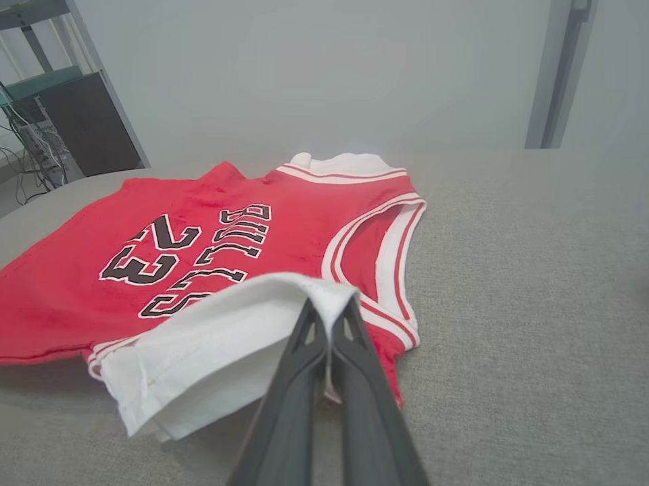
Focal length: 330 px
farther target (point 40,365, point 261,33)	point 261,33
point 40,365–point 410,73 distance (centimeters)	66.7
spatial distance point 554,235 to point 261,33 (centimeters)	61.1
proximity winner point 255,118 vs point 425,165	point 425,165
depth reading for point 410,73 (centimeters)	61.2
